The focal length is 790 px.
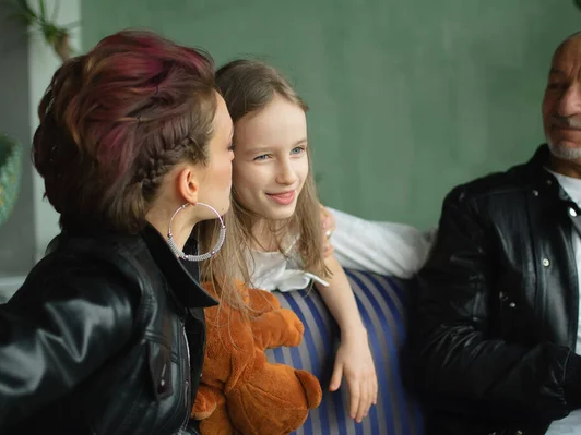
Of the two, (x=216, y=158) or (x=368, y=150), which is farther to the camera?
(x=368, y=150)

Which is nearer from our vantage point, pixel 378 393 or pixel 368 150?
pixel 378 393

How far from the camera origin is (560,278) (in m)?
1.80

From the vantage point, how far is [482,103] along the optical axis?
15.8 ft

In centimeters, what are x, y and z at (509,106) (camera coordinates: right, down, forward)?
(132, -67, 481)

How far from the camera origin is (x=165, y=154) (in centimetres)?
115

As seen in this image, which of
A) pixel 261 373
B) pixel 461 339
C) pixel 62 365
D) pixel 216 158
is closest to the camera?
pixel 62 365

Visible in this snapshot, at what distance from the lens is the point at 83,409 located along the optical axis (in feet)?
3.48

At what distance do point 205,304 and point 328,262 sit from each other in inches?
24.1

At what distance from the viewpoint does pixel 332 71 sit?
483 cm

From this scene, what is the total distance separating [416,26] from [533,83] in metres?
0.77

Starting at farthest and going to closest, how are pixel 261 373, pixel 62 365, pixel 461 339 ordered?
pixel 461 339, pixel 261 373, pixel 62 365

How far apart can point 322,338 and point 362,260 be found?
297 mm

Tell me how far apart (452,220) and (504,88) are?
10.2 ft

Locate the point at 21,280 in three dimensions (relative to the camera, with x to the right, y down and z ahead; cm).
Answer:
(-166, 39, 487)

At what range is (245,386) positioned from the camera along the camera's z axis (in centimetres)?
145

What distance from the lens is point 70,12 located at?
190 inches

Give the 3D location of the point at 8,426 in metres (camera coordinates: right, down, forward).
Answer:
(-0.34, 0.25, 0.95)

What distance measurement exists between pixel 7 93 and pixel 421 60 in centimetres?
256

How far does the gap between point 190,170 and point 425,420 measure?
40.2 inches

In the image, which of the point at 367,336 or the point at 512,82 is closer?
the point at 367,336

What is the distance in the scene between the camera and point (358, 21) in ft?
15.7

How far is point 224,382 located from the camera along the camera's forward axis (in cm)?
146
